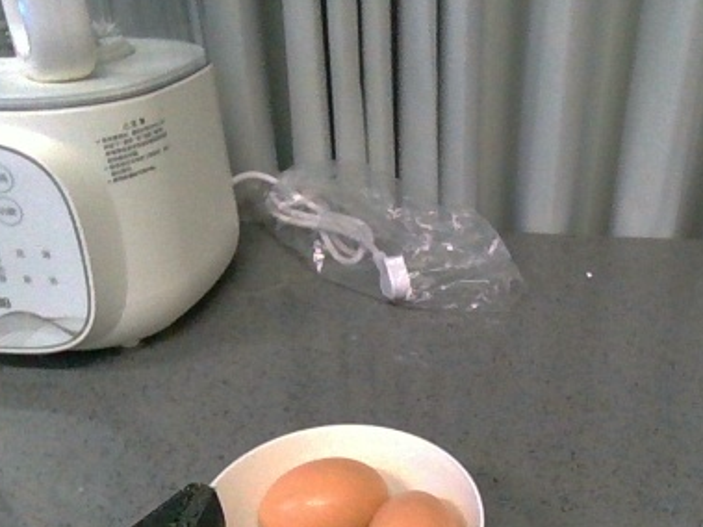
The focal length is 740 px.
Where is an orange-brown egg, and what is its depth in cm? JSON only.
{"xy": [321, 505], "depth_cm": 32.0}
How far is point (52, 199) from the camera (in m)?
0.399
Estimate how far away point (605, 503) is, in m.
0.377
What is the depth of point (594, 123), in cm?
67.1
